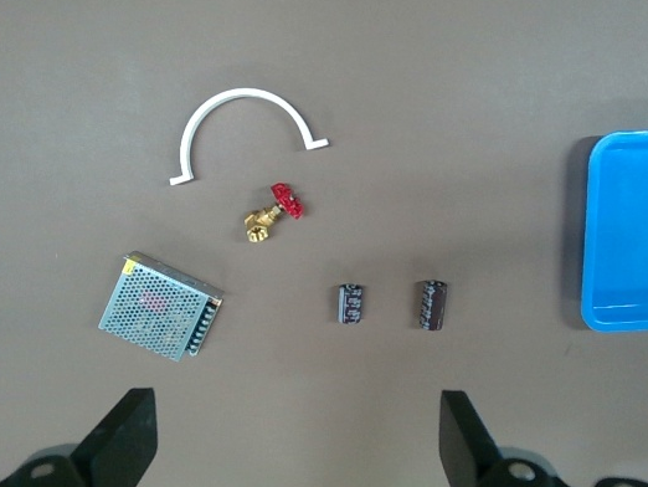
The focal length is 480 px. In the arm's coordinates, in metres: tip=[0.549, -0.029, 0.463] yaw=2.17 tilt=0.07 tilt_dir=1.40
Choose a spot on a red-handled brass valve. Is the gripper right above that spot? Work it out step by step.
Red-handled brass valve: at (258, 220)
Going straight down, the gripper lands at: (303, 234)
Error right in the picture: about -0.054 m
Error up in the picture: about 0.024 m
Picture right, in the arm's axes = (cos(yaw), sin(yaw)) = (cos(2.17), sin(2.17)) = (-0.564, 0.826)
Picture up, in the arm's axes = (-sin(yaw), cos(yaw)) = (-0.826, -0.564)
Move = error right * picture right + error up * picture up = -0.054 * (-0.564, 0.826) + 0.024 * (-0.826, -0.564) = (0.011, -0.058) m
Target = tip + move = (0.549, -0.029) + (0.011, -0.058) = (0.560, -0.087) m
Length of the move = sqrt(0.011^2 + (-0.058)^2) = 0.059 m
Lined up (within 0.02 m)? 0.059 >= 0.02, so no
